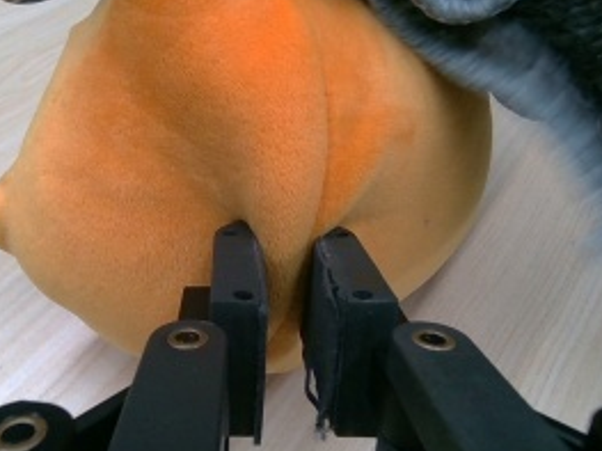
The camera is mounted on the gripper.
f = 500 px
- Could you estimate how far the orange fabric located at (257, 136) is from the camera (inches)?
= 4.1
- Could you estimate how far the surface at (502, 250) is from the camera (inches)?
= 8.5
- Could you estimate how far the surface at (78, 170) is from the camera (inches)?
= 4.1
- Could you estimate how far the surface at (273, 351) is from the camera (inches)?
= 4.4
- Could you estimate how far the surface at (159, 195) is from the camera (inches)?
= 4.0
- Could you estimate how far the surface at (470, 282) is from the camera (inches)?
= 8.1
